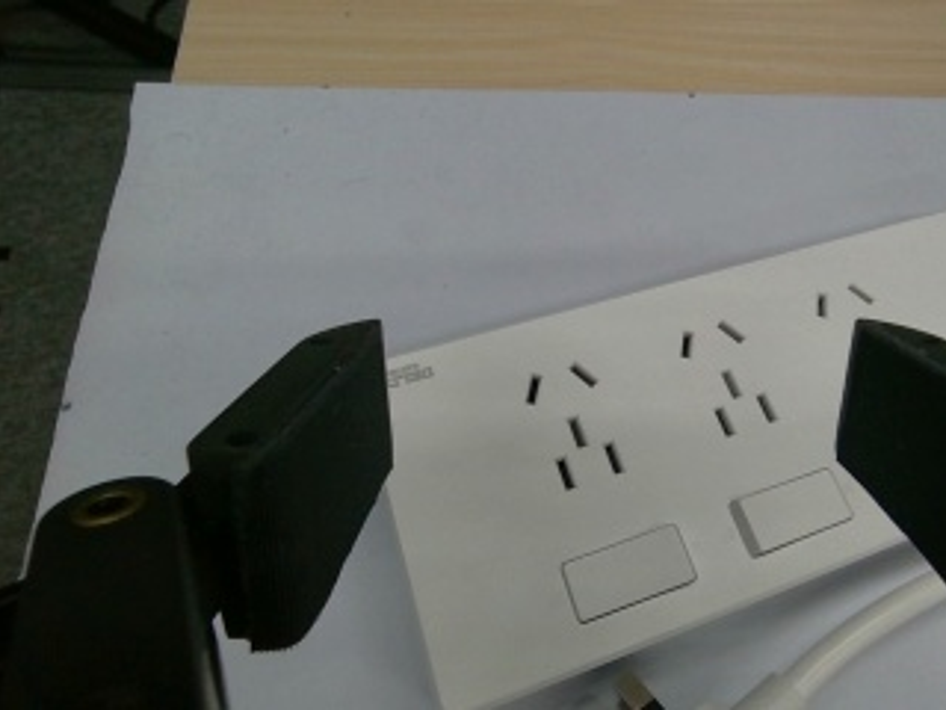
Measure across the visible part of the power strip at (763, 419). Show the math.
Actual size ≈ 8.5 cm
Edge pixels: (724, 273), (806, 581)
Size in pixels = √((806 - 724)² + (581 - 273)²) = 319 px
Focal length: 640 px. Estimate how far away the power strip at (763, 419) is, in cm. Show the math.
Depth = focal length × actual size / size in pixels = 640 × 8.5 / 319 = 17.1 cm
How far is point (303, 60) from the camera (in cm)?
26.4
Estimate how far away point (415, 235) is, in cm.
20.9
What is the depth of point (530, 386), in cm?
16.5
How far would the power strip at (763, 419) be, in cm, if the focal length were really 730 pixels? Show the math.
Depth = focal length × actual size / size in pixels = 730 × 8.5 / 319 = 19.5 cm
